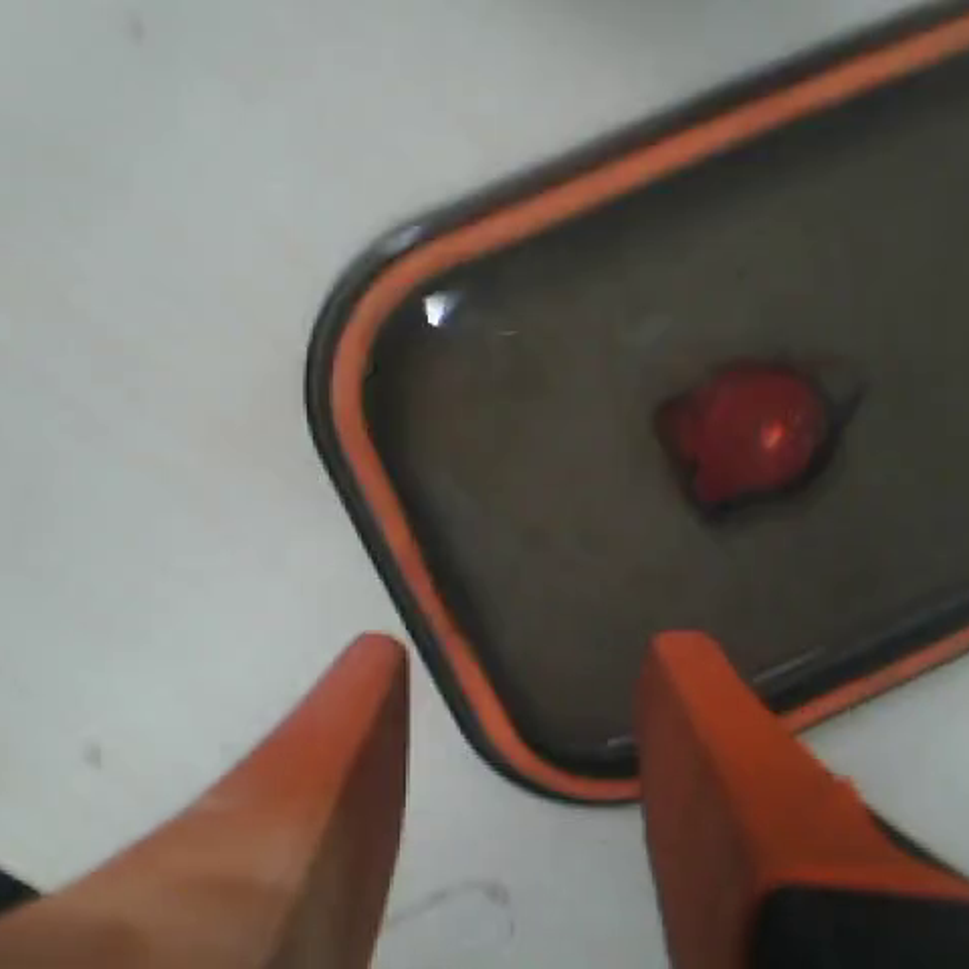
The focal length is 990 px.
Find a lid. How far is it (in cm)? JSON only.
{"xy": [947, 283], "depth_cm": 23.6}
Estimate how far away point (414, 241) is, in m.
0.21
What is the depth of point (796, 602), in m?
0.25
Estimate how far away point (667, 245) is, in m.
0.22
